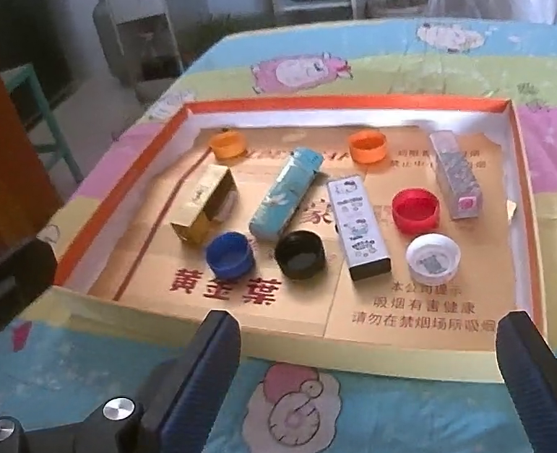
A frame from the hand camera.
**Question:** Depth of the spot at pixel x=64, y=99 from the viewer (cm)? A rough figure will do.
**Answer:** Roughly 254cm

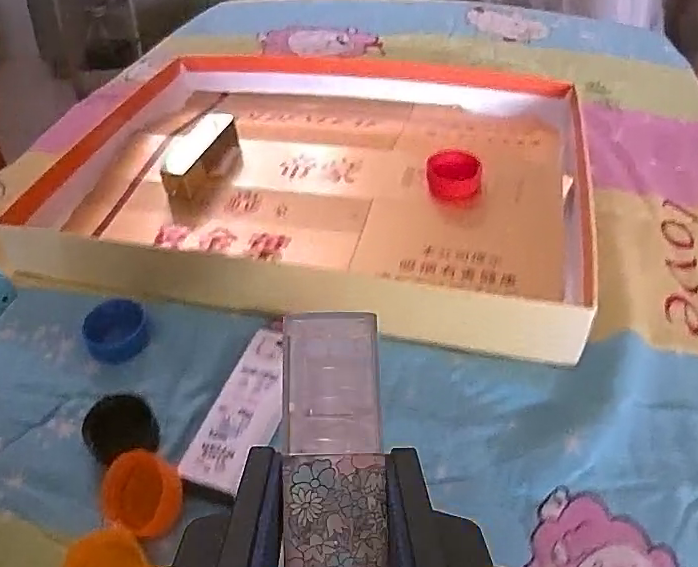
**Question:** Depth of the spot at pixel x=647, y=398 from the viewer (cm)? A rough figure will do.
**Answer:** Roughly 23cm

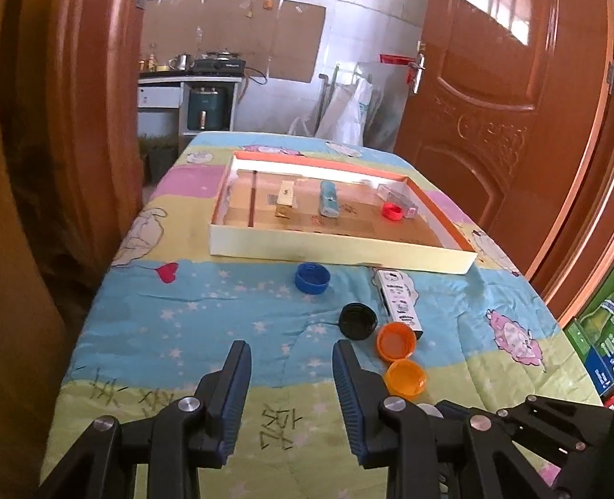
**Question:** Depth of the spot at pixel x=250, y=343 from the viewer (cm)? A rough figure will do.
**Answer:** Roughly 19cm

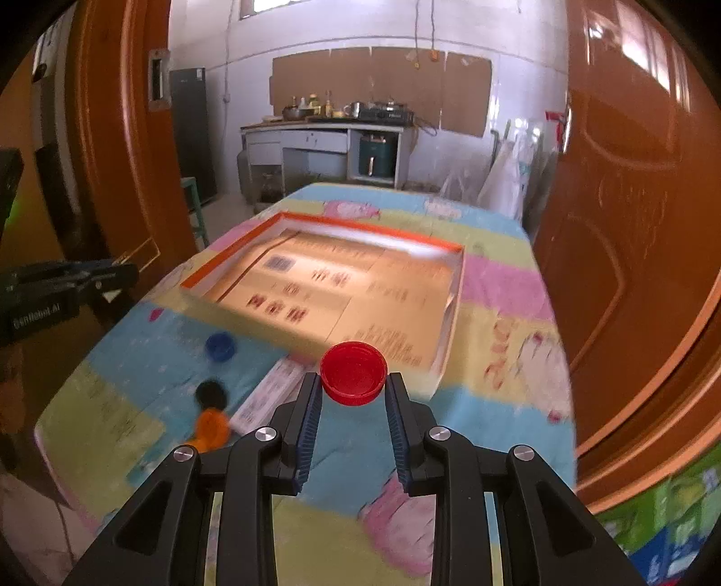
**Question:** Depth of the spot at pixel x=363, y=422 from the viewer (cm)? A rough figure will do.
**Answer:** Roughly 21cm

